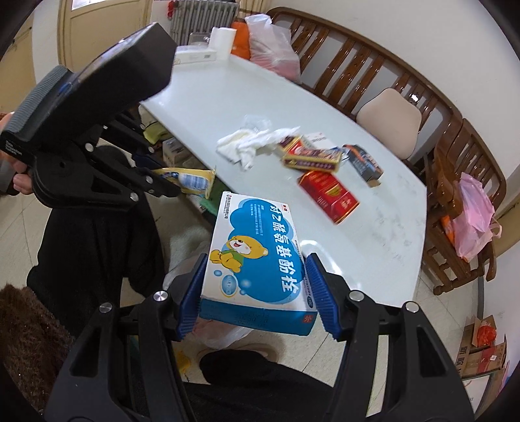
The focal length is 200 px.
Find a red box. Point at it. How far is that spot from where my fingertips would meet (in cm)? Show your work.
Where the fingertips would meet: pixel (262, 263), depth ≈ 12.9 cm
Red box: pixel (325, 189), depth ≈ 28.4 cm
Forward = object depth - fingertip depth = 28.4 - 12.9 = 15.5 cm
Right of the fingertips ≈ 9.6 cm
Down from the fingertips ≈ -6.4 cm
Straight-line distance = √(forward² + right² + down²) = √(15.5² + 9.6² + (-6.4)²) = 19.3 cm
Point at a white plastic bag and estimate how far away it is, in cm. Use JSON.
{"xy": [273, 53], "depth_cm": 88.8}
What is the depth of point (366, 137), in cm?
49.5
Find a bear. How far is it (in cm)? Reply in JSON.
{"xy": [242, 246], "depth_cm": 11.4}
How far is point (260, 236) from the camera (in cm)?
12.5
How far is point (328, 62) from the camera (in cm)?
110.2
